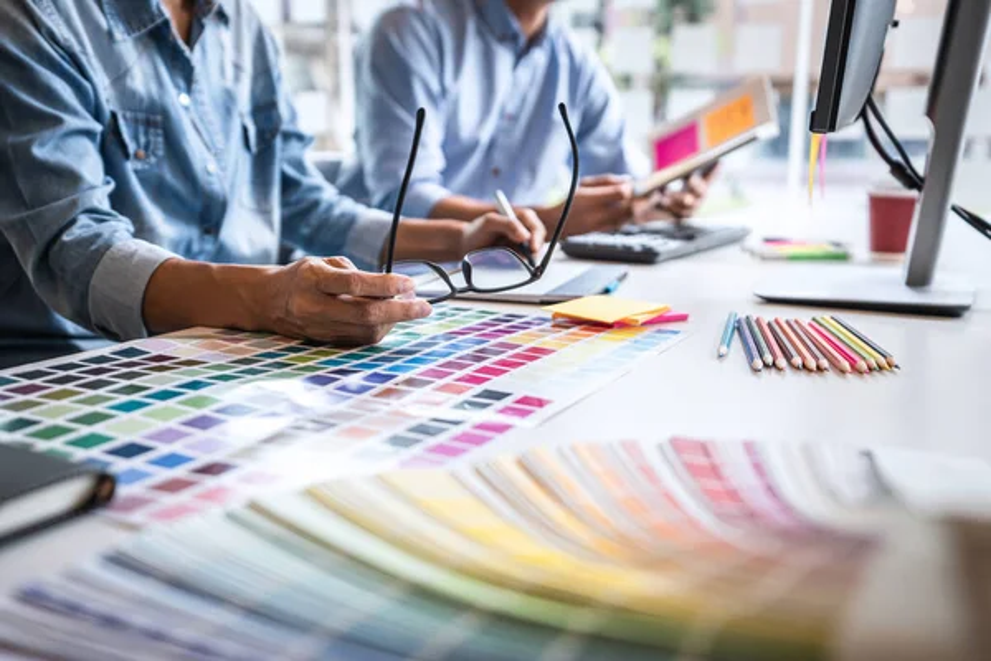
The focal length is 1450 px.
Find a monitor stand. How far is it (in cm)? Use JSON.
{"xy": [867, 290], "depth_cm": 148.9}
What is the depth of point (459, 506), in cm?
97.3
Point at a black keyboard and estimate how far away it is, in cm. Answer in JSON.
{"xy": [651, 242], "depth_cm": 177.3}
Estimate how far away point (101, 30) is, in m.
1.54
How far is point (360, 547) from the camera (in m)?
0.93
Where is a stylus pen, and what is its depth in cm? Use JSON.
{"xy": [516, 220], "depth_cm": 161.4}
